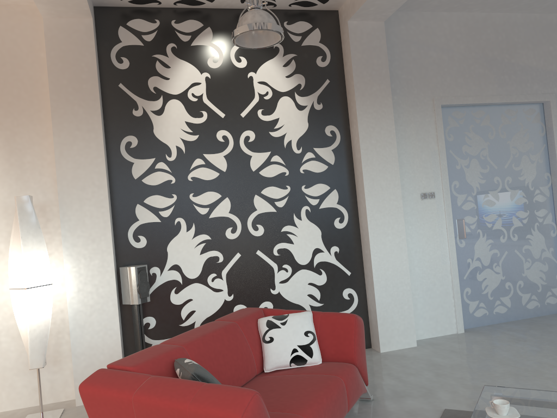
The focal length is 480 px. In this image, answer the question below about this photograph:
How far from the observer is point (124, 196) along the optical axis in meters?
4.41

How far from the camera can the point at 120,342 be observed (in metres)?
4.15

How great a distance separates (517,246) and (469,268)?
0.67m

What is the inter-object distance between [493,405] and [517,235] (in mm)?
3535

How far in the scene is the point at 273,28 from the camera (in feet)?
11.0

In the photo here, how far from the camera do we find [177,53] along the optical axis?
458 centimetres

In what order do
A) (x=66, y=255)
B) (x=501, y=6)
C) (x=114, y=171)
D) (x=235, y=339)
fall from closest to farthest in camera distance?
(x=235, y=339) < (x=66, y=255) < (x=114, y=171) < (x=501, y=6)

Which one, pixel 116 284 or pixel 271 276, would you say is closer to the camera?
pixel 116 284

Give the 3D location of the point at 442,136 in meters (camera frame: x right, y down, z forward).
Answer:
(1.78, -0.78, 5.22)

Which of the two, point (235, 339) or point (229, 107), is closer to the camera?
point (235, 339)

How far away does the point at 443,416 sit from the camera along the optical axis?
3.17 m

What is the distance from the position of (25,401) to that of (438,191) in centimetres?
443

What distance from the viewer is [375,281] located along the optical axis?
4.76 meters

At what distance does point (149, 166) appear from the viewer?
447cm

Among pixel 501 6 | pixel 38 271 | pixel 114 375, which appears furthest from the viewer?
pixel 501 6

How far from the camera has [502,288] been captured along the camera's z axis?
5.45 metres

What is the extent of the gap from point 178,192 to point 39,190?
1198 millimetres

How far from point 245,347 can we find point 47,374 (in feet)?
6.86

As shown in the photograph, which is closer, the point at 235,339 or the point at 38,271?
the point at 235,339

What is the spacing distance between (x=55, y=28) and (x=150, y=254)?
2.13 meters

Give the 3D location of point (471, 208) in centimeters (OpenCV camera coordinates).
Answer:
(217, 0, 540)

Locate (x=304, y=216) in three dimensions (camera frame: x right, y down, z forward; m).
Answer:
(0.26, 0.07, 4.82)

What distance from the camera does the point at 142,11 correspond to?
14.8 feet
